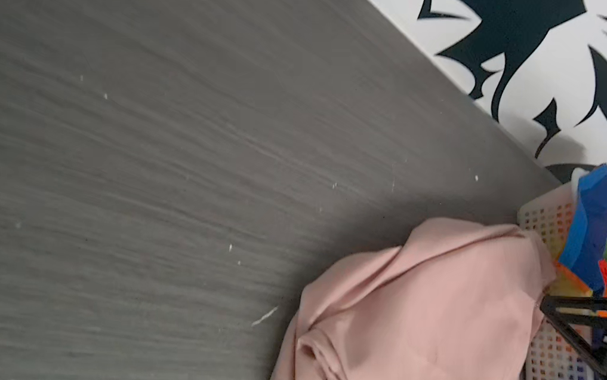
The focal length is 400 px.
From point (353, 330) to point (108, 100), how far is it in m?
0.228

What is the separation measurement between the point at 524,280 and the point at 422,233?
14.5 centimetres

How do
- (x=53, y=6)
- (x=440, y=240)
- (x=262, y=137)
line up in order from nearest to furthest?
(x=53, y=6), (x=262, y=137), (x=440, y=240)

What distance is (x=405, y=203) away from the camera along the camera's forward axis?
1.431ft

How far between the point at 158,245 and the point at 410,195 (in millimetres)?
269

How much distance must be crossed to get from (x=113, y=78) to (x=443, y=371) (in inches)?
13.27

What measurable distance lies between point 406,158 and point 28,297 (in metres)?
0.342

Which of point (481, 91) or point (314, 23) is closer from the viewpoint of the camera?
point (314, 23)

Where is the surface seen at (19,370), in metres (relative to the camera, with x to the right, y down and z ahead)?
(-0.140, 0.086, 0.238)

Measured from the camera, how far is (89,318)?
258 millimetres

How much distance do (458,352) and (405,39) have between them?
341 mm

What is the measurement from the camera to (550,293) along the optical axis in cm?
45.0

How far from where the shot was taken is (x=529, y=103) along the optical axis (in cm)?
58.1

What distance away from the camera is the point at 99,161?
273 millimetres

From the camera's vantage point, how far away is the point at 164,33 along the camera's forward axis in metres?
0.309

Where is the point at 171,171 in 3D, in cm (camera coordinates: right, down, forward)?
(-8.6, -1.2, 29.7)

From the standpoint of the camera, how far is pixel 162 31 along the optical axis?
1.011 feet

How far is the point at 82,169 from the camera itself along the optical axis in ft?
0.877

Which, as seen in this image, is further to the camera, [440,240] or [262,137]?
[440,240]

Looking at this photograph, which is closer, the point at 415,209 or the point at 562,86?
the point at 415,209

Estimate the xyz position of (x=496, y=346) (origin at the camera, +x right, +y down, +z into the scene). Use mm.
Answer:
(202, 151, 385)

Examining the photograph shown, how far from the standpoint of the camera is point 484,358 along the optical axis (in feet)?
1.233

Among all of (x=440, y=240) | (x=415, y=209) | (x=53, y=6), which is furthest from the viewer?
(x=415, y=209)
